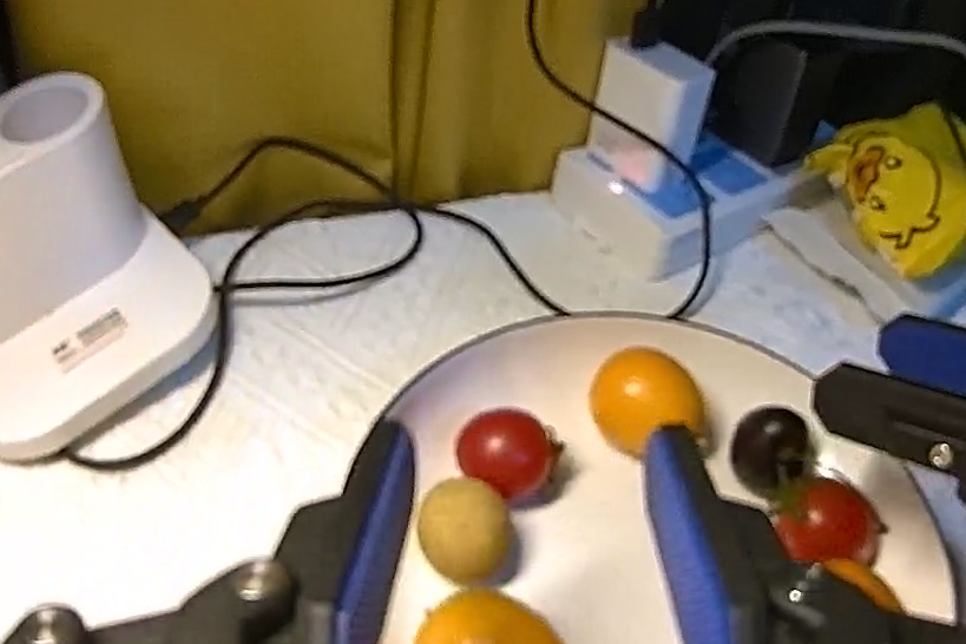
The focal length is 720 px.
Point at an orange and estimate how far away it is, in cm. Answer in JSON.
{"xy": [644, 389], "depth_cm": 21.4}
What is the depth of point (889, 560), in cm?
19.5
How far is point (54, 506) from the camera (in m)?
0.176
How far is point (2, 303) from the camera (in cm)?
19.4
